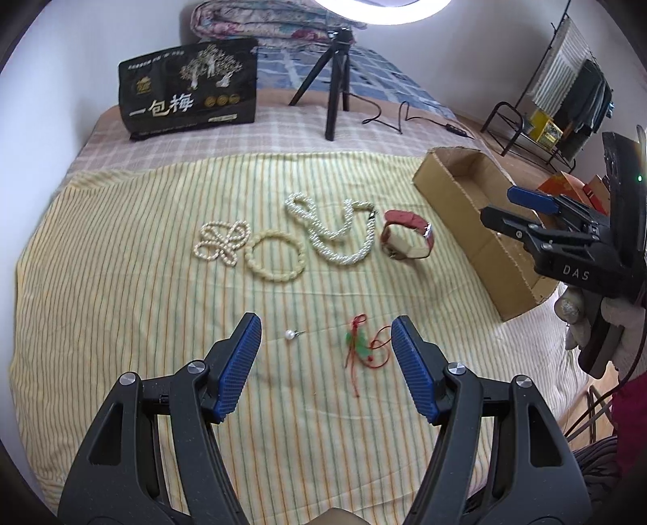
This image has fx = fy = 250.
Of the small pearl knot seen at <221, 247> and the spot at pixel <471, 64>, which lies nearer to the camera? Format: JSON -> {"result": "small pearl knot seen at <221, 247>"}
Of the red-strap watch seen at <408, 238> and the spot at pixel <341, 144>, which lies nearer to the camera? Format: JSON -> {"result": "red-strap watch seen at <408, 238>"}
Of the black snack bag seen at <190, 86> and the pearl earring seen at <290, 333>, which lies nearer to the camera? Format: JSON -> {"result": "pearl earring"}
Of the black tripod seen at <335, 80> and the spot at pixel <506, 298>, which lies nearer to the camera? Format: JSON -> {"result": "spot at pixel <506, 298>"}
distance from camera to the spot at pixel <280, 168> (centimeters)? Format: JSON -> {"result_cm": 30.9}
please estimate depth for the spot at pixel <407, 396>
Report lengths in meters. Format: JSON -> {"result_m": 0.193}
